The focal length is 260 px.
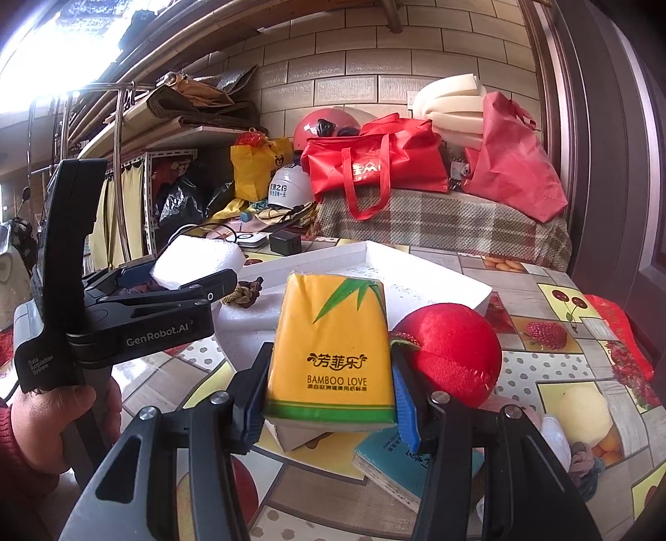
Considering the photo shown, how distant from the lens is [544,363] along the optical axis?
0.21 m

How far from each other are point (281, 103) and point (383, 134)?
2.162 ft

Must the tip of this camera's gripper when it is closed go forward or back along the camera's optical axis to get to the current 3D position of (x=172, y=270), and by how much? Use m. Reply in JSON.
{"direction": "forward", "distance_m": 0.059}

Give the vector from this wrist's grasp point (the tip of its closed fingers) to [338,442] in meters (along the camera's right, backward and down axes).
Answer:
(0.005, -0.031, 0.080)

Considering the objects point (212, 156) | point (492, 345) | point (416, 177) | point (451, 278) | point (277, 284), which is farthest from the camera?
point (212, 156)

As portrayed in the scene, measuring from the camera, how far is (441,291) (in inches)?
13.50

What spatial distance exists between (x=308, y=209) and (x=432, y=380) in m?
0.81

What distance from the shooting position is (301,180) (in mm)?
824

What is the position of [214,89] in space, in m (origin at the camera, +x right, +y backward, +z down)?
(-0.457, -0.729, -0.764)

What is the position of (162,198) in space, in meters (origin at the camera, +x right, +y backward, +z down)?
(-0.734, -0.905, -0.366)

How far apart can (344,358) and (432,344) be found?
38 millimetres

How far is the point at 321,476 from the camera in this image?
0.14 metres

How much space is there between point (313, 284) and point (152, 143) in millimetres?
1035

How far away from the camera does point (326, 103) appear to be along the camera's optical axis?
890mm

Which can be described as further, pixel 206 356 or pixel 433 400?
pixel 206 356

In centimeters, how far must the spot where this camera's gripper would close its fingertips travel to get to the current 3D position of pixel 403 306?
22.1

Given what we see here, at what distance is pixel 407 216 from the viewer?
0.65 meters

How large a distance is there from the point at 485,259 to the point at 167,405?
22.96 inches

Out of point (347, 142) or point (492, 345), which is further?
point (347, 142)

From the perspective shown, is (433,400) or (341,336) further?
(341,336)

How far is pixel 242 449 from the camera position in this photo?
62 mm

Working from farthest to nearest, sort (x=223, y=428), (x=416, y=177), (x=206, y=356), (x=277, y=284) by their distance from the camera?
1. (x=416, y=177)
2. (x=277, y=284)
3. (x=206, y=356)
4. (x=223, y=428)

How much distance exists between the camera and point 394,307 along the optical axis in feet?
1.08

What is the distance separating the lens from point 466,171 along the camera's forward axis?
0.66m

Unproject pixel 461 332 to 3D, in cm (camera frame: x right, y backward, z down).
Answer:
(5.7, -9.9, 2.2)

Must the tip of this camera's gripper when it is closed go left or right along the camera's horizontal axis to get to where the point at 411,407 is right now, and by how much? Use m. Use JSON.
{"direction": "right", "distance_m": 0.025}
